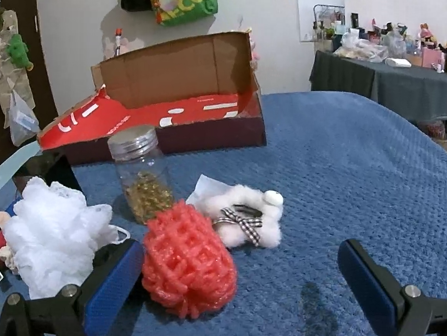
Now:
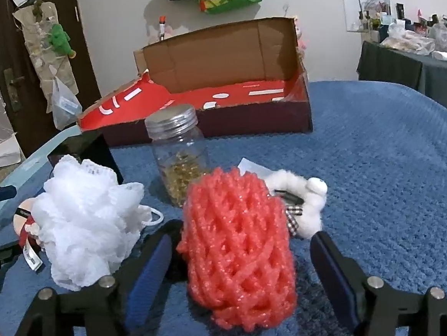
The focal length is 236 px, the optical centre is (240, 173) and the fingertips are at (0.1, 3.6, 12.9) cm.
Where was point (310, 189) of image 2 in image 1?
[267, 201]
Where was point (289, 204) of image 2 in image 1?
[249, 217]
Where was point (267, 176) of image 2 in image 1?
[225, 191]
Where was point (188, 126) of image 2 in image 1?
[150, 147]
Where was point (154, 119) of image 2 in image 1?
[117, 141]
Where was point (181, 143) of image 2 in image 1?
[143, 163]
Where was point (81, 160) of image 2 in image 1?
[48, 182]
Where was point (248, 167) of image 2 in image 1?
[206, 184]
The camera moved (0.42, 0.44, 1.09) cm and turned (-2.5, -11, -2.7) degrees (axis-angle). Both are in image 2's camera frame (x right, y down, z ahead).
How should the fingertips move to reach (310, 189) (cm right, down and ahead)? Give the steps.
In image 1: (267, 201)
Lens distortion: small
With the camera's turn undone = (267, 201) rotated by (2.5, 11, 2.7) degrees = (313, 194)
Parallax in y = 194 - 189 = 5 px, too small to triangulate
Depth ~ 16.0 cm
Right of the camera ~ 4.9 cm
Down from the camera ~ 1.1 cm
From the fingertips = (right, down, depth) - fingertips = (4.9, 1.1, 16.0) - (0.1, 3.6, 12.9) = (4.8, -2.5, 3.1) cm
Is that point where the fingertips would close? no
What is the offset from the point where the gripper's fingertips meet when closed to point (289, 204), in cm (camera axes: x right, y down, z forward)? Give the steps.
In image 1: (249, 217)
Lens distortion: small
With the camera's turn undone = (249, 217) rotated by (2.5, 11, 2.7) degrees = (293, 209)
Parallax in y = 209 - 204 = 5 px, too small to triangulate
Depth ~ 15.2 cm
Right of the camera = (x - centre x) * depth / focal length = (289 - 240) * 15.2 / 236 = 3.2 cm
Down from the camera = (y - centre y) * depth / focal length = (204 - 173) * 15.2 / 236 = 2.0 cm
From the fingertips = (right, down, depth) - fingertips = (3.2, 2.0, 15.2) - (0.1, 3.6, 12.9) = (3.1, -1.6, 2.3) cm
Is that point where the fingertips would close? no
